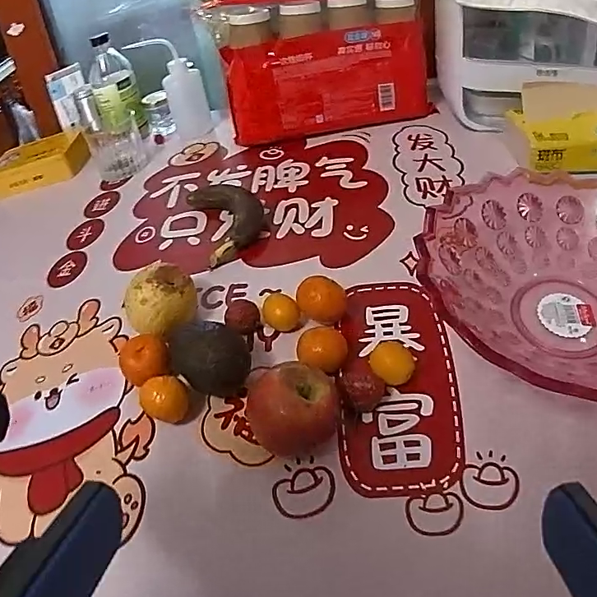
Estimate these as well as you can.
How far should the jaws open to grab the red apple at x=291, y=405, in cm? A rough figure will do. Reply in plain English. Width-wise, the red apple at x=291, y=405 comes in at 7 centimeters.
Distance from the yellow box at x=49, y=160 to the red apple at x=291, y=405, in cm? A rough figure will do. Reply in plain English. Straight-line distance, the red apple at x=291, y=405 to the yellow box at x=49, y=160: 64 centimeters.
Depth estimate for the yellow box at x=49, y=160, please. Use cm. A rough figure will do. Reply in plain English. From the lens, the yellow box at x=49, y=160 is about 68 centimeters away.
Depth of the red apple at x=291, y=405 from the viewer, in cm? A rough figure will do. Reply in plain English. The red apple at x=291, y=405 appears at a camera distance of 33 centimeters.
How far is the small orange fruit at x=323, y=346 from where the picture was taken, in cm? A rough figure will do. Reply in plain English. From the viewpoint of this photo, the small orange fruit at x=323, y=346 is 39 centimeters away.
